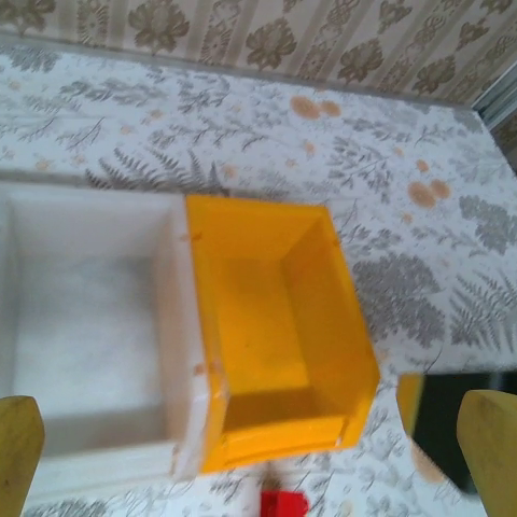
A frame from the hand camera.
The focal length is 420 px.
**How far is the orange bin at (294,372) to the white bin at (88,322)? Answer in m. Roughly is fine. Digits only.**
0.17

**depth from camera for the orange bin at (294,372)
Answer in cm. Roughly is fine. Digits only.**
35

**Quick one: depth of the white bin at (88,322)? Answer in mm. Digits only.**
308

